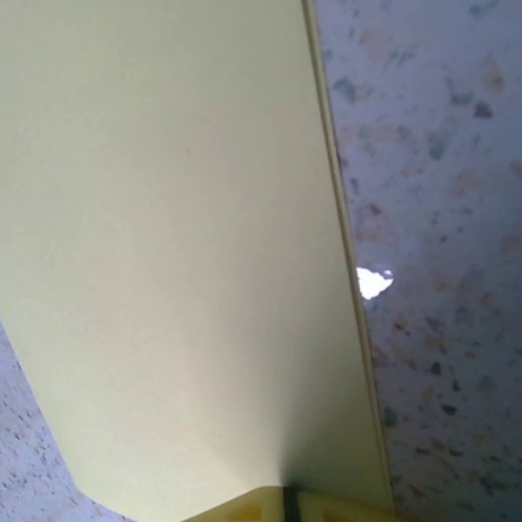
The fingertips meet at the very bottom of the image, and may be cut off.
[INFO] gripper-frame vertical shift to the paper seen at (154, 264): 1.7 in up
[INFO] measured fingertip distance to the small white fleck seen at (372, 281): 2.0 in
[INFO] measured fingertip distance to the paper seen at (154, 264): 2.0 in
